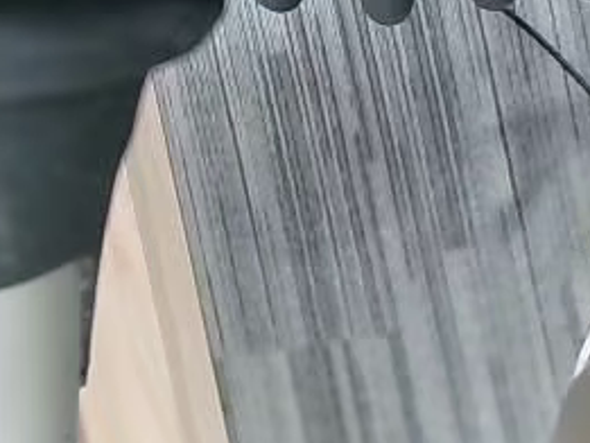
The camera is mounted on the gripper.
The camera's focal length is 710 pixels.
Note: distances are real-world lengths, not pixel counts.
1. Now find how far pixel (566,161) is from pixel (46,306).
~578 mm.
2. Compare the depth of pixel (566,161) and pixel (229,35); which is closer to the camera?
Pixel (566,161).
3. Guess how far pixel (46,306) is from the lens.
~70 mm.
4. Quick one: pixel (281,335) nearer the lens than pixel (30,430)? Reply YES or NO.
NO.
